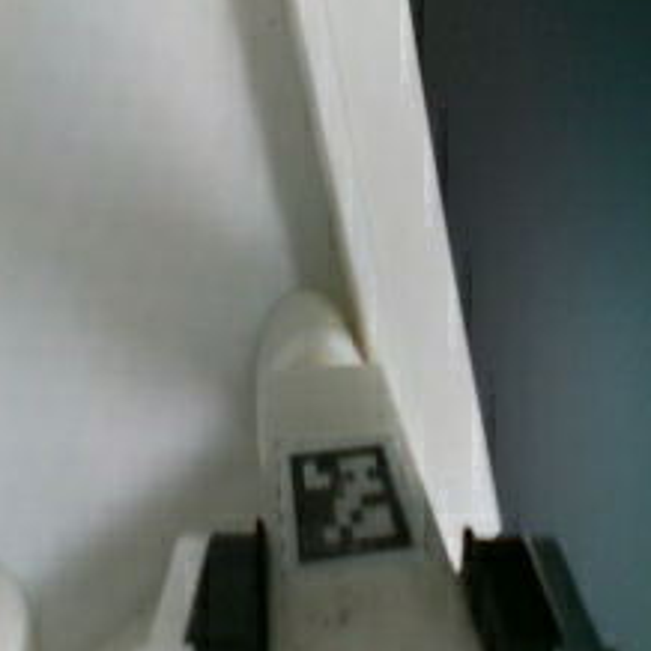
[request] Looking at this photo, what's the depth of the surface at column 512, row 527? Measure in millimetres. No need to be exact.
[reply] about 185 mm
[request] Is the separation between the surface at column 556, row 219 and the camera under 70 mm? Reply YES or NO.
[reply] NO
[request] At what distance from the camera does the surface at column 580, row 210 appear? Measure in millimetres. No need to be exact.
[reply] about 170 mm
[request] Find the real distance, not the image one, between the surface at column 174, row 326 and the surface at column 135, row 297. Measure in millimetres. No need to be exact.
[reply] about 12 mm
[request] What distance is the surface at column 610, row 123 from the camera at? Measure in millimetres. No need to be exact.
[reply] about 166 mm
